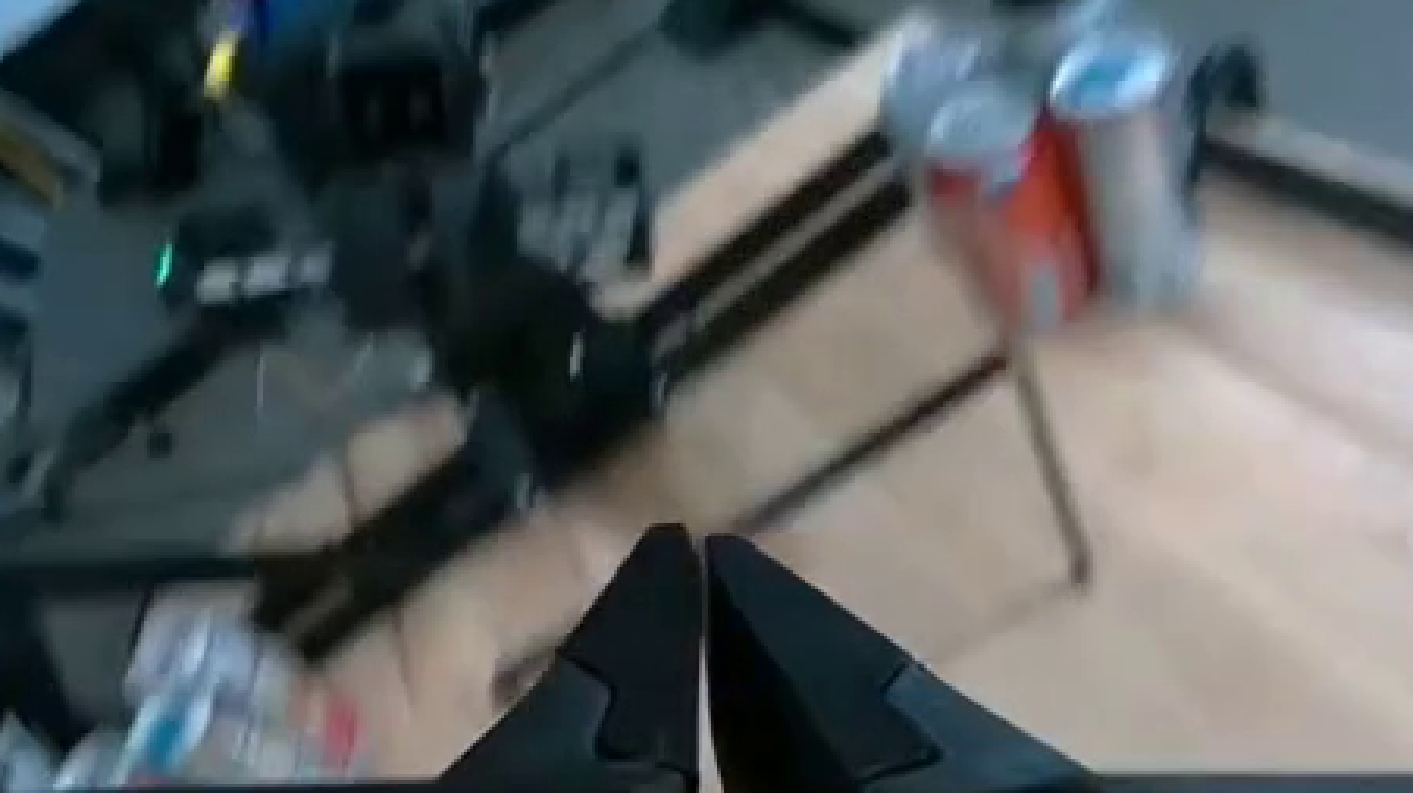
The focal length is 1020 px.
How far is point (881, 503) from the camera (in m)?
0.531
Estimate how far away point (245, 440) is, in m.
2.604
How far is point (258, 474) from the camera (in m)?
2.452
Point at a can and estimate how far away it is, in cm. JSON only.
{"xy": [1110, 83], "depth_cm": 45.1}
